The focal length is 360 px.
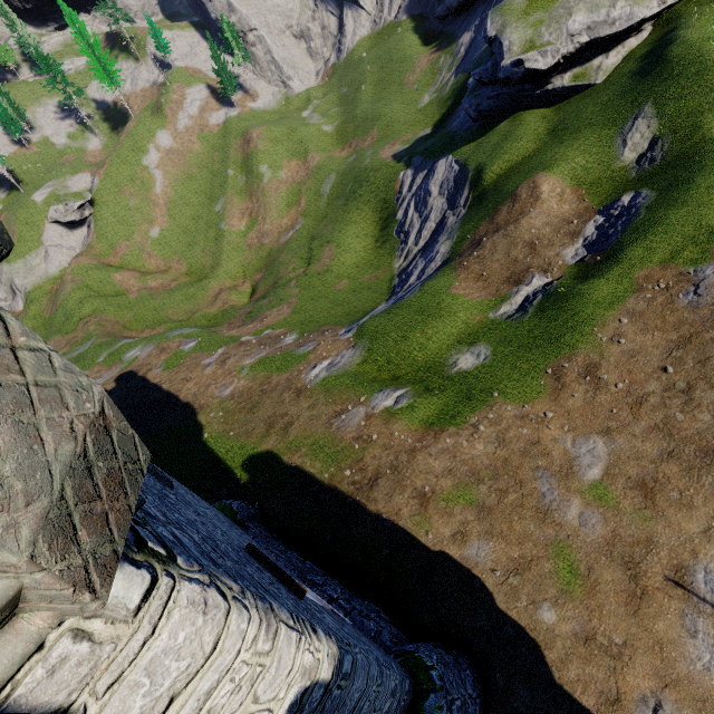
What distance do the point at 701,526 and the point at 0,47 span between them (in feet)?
369

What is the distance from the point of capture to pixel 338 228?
149 ft

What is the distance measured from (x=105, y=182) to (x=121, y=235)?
34.7 ft

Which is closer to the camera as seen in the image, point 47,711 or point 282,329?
point 47,711

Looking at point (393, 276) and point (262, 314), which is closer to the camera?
point (393, 276)

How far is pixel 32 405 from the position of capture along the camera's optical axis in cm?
154

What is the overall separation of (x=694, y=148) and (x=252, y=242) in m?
49.1

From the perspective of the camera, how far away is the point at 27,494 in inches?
55.3

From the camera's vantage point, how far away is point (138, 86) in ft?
224

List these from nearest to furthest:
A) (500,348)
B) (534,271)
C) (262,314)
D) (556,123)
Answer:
1. (500,348)
2. (534,271)
3. (556,123)
4. (262,314)

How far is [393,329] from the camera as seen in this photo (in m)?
25.6

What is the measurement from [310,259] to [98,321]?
27897 millimetres

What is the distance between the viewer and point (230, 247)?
179ft

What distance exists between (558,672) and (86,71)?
106 m

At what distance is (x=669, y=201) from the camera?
19375 millimetres

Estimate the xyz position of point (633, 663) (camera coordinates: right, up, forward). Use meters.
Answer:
(8.15, -9.04, 10.54)

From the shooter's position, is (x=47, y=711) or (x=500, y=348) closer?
(x=47, y=711)

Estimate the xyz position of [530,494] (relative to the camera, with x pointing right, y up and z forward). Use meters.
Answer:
(7.07, -5.61, 14.55)

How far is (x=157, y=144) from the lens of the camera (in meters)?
61.6

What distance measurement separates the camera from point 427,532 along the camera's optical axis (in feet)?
48.1

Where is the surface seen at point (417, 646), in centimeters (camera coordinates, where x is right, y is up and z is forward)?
(180, -858, 1059)

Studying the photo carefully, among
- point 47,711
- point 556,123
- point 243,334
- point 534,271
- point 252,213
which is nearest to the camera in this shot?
point 47,711

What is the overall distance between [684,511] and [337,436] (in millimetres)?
14798
